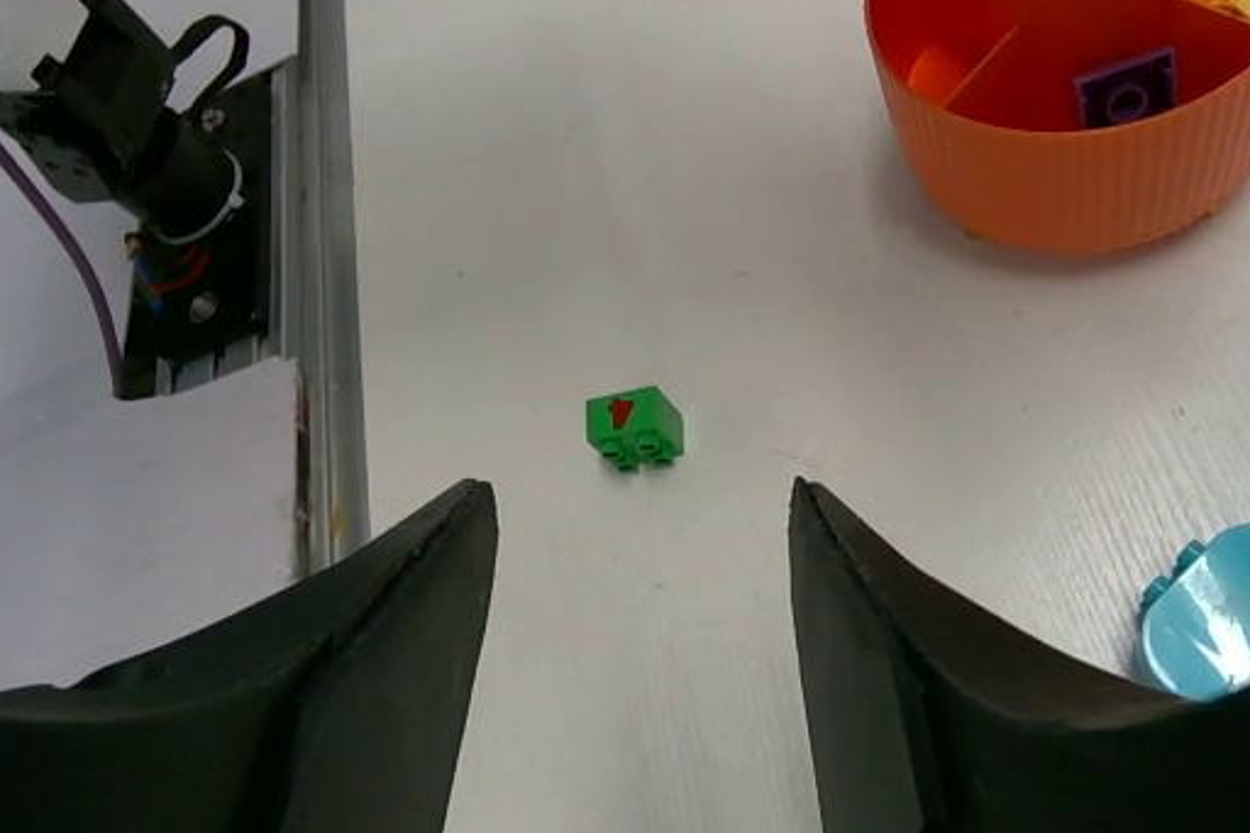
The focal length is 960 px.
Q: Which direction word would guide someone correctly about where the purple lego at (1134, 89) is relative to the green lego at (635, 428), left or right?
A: Right
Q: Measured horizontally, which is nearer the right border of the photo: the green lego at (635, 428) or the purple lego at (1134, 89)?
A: The purple lego
